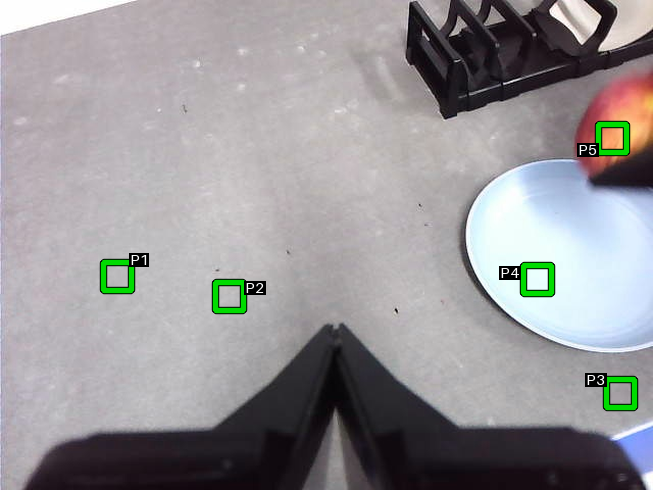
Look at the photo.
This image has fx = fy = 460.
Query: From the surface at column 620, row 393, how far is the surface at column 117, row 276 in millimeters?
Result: 462
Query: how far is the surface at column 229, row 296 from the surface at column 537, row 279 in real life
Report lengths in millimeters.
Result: 285
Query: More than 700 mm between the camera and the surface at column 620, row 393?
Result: no
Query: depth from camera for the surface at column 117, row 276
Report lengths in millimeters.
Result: 464
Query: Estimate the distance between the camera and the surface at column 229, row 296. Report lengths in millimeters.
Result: 443
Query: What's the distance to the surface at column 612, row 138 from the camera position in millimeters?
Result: 296
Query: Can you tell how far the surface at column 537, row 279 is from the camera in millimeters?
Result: 419
